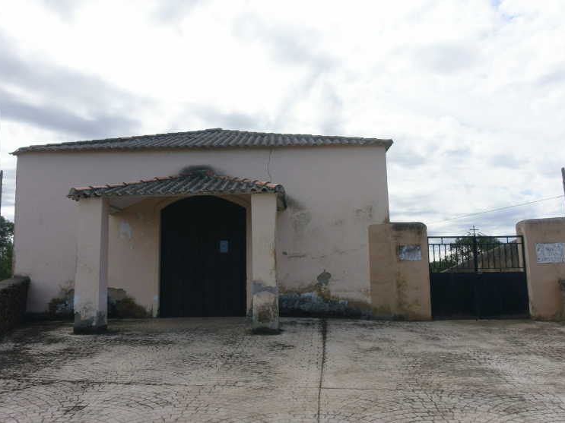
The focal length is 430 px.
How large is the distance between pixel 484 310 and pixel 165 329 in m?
6.53

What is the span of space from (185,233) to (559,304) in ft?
26.1

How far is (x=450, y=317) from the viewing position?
9077 millimetres

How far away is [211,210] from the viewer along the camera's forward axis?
9417 mm

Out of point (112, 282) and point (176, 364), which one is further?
point (112, 282)

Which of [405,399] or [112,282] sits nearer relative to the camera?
[405,399]

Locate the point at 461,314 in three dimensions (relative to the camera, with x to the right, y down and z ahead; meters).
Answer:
(3.77, 2.17, 9.11)

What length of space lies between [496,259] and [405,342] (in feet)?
14.0

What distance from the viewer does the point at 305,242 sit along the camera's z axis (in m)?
9.18

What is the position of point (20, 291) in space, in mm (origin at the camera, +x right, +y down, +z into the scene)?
(-5297, 1626, 8517)

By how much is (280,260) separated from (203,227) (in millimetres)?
1867

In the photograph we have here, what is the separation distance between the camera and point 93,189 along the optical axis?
24.6ft

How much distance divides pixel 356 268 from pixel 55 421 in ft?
21.1

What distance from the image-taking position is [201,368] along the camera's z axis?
5.23 m

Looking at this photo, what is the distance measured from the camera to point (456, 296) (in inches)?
359

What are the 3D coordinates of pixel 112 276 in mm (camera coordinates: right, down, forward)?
(-3634, 1383, 9073)

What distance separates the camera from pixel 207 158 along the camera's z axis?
9.52 metres

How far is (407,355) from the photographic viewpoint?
5.93m

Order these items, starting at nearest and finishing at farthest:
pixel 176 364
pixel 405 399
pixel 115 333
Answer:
pixel 405 399 < pixel 176 364 < pixel 115 333

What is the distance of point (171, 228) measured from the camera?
9361mm

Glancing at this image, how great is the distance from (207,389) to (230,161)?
5.84 metres

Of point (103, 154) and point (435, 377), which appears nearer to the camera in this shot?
point (435, 377)

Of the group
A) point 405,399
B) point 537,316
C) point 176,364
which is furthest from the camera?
point 537,316
